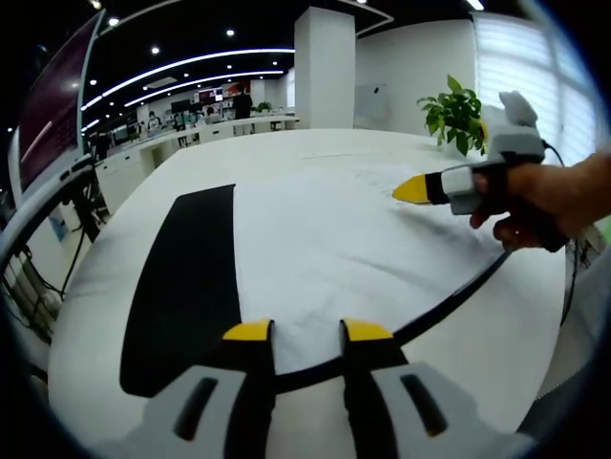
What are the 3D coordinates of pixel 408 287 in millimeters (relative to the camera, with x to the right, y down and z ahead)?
(77, 44, 136)

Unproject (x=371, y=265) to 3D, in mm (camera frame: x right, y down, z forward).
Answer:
(53, 30, 160)

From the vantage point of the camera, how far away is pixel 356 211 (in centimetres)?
23.1

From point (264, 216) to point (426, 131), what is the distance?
2.885m

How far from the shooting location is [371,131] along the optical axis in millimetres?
1028

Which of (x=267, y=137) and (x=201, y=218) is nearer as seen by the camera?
(x=201, y=218)

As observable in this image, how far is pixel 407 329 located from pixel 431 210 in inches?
6.95

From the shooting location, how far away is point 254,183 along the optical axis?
323mm

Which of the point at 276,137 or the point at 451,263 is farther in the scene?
the point at 276,137

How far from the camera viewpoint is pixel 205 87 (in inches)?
191.38

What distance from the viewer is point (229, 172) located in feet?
1.280

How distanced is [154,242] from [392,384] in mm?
265

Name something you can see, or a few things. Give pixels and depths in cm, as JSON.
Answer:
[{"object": "green plant", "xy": [454, 113], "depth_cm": 55.2}]

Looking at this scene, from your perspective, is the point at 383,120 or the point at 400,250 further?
the point at 383,120

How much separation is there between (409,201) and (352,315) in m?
0.135

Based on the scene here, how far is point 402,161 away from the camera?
473 millimetres

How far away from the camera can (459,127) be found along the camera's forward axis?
56.4cm

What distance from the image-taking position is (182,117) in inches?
153.51
